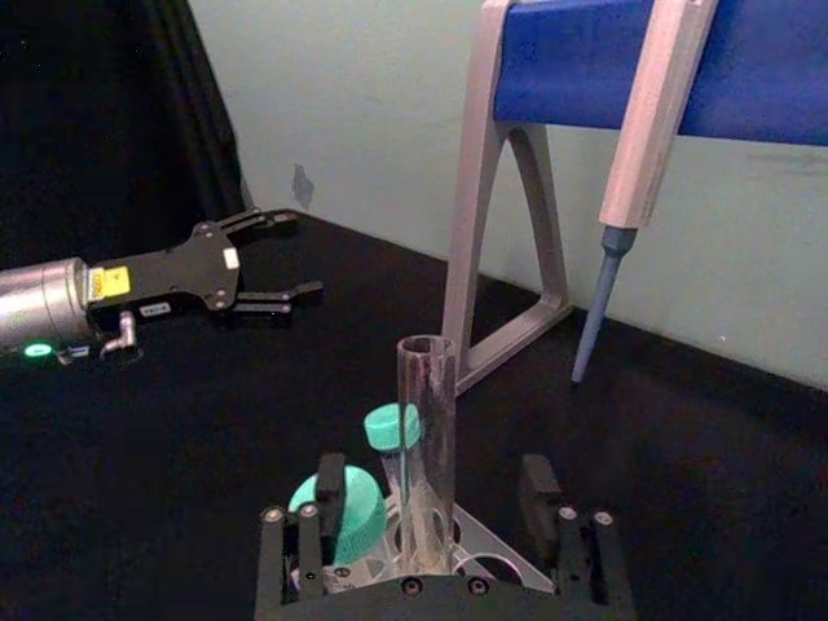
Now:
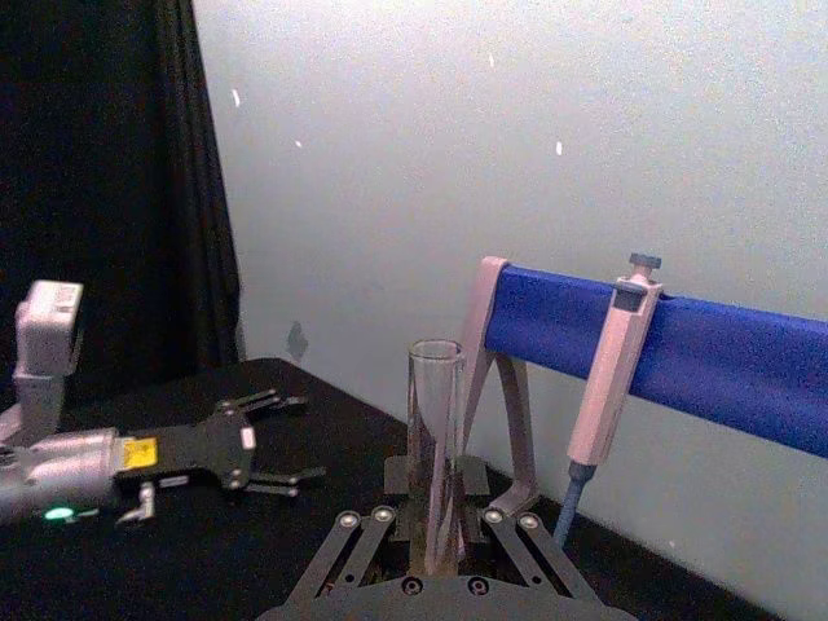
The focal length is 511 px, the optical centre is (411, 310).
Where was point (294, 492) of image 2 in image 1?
[288, 308]
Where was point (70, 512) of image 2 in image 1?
[49, 349]
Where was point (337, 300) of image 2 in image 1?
[334, 128]
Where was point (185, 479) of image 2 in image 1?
[167, 306]
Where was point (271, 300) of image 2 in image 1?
[267, 144]
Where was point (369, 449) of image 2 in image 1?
[384, 282]
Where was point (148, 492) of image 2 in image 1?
[126, 320]
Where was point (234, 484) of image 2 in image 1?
[220, 305]
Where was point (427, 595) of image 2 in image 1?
on the gripper
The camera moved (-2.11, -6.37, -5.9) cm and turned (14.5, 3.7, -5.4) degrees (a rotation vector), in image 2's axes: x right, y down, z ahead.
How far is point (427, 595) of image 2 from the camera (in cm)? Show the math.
Match in image 1: it moves with the camera, so can't triangulate
Estimated depth: about 9.8 cm
